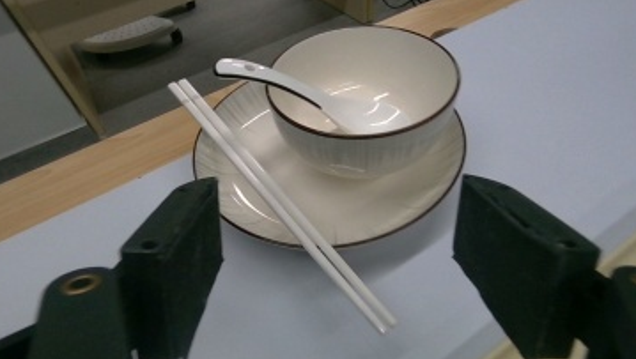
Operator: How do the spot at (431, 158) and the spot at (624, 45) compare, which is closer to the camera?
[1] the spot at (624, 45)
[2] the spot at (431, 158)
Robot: 2
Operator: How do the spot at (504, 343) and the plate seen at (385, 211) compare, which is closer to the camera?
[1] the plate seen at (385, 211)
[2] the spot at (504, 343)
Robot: 2
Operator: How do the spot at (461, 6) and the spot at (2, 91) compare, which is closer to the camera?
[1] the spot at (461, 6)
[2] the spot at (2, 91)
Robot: 1
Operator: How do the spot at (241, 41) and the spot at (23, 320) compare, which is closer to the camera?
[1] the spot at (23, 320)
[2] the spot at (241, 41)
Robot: 1
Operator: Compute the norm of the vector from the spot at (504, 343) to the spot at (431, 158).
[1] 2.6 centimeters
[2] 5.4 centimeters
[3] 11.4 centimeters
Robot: 3
